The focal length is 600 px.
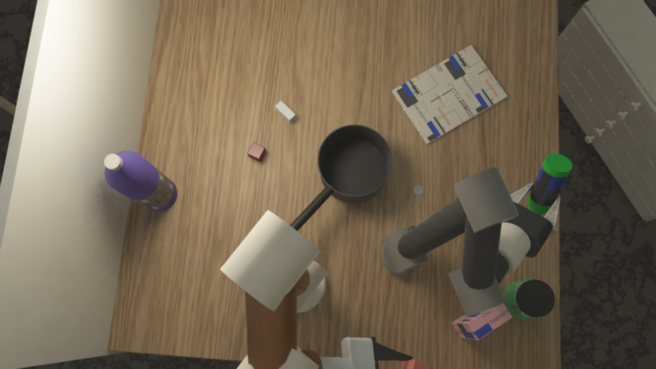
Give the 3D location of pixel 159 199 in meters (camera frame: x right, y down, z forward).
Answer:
(-0.379, 0.034, 1.357)

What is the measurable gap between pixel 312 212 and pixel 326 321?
0.26m

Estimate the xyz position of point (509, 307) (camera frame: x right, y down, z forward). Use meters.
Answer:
(0.404, 0.274, 1.337)

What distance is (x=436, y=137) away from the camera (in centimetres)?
146.5

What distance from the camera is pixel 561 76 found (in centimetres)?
213.8

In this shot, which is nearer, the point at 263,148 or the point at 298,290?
the point at 298,290

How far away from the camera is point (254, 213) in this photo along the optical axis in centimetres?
144.2

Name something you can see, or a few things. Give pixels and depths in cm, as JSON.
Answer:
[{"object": "bottle", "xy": [549, 183], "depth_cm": 117.6}, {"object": "book", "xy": [449, 94], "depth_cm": 148.9}, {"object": "pot", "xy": [350, 168], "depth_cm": 145.8}, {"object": "jar", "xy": [529, 299], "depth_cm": 127.5}]

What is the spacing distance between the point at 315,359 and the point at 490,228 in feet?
1.13

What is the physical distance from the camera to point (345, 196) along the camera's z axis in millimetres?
1363

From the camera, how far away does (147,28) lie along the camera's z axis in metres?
1.49

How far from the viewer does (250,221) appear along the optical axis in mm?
1438

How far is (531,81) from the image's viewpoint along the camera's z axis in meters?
1.50

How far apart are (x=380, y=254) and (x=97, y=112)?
0.70 meters

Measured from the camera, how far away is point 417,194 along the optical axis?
1.44 metres

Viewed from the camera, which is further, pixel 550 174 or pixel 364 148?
pixel 364 148

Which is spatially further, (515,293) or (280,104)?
(280,104)

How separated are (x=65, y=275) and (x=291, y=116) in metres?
0.62
